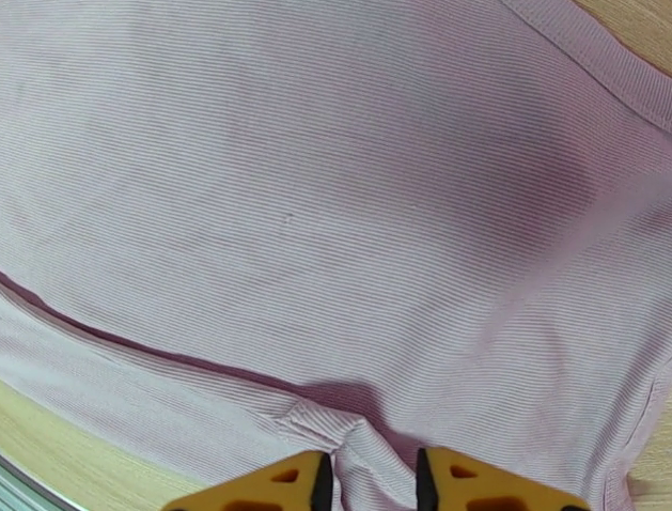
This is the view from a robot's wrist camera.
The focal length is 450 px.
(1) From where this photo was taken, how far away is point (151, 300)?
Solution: The z-distance from the camera to point (151, 300) is 0.190 m.
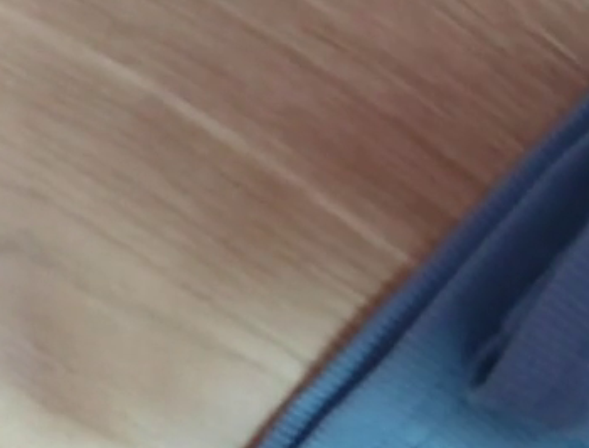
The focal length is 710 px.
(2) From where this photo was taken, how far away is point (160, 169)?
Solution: The z-distance from the camera to point (160, 169) is 0.106 m.
